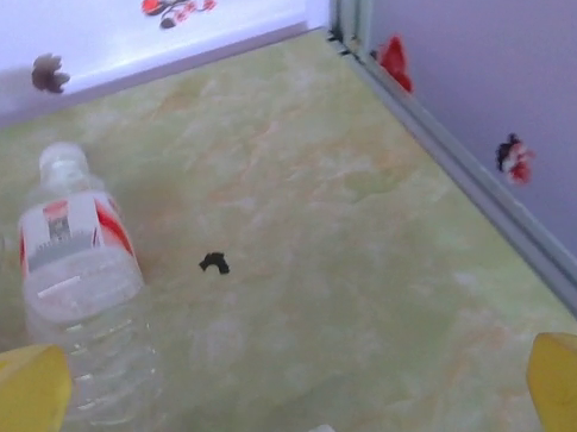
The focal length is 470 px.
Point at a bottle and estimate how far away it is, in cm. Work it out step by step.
Pixel: (86, 298)
Edge pixels: (27, 325), (146, 294)
Span in pixels = √((146 - 27)² + (325 - 294)²) = 123 px
Actual span ≈ 7.1 cm
Depth = focal length × actual span / span in pixels = 470 × 7.1 / 123 = 27.1 cm
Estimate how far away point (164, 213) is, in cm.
34.9
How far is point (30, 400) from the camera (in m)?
0.082
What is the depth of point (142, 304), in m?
0.302
